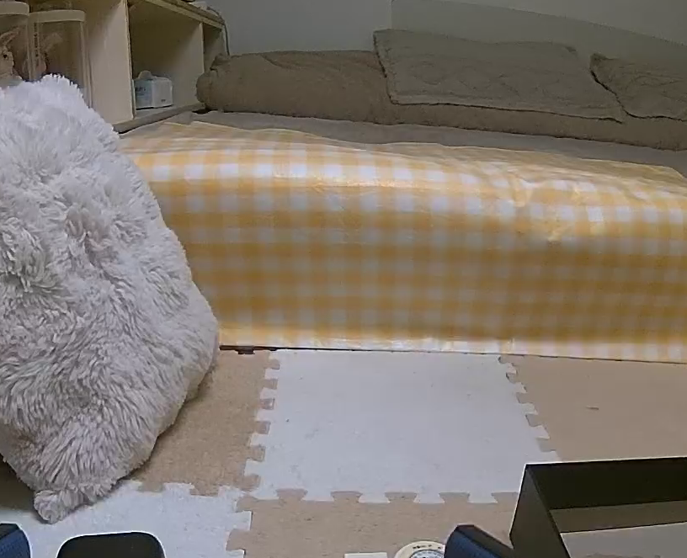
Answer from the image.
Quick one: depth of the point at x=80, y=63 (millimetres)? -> 1017 millimetres
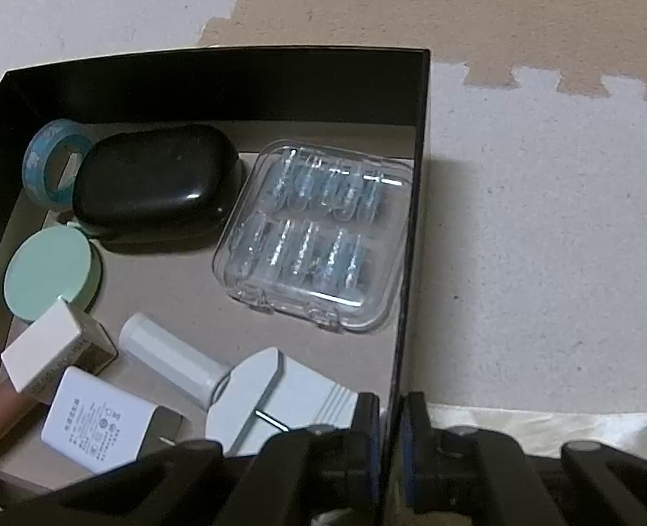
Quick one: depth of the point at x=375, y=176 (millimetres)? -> 226 millimetres
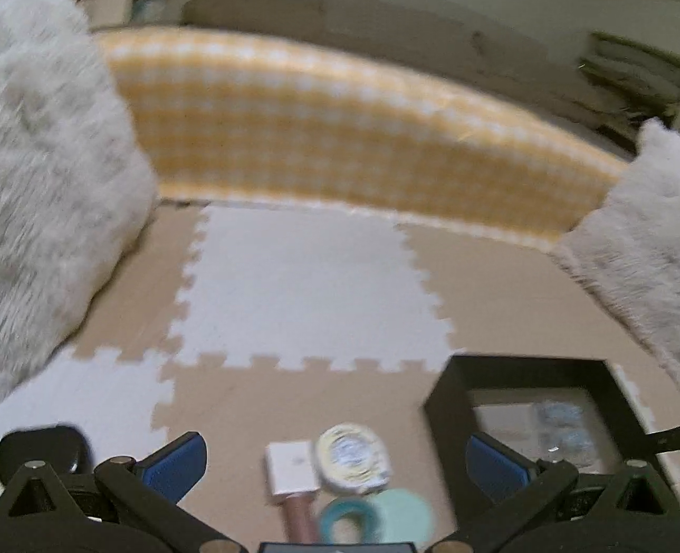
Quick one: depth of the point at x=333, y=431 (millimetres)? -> 269 millimetres
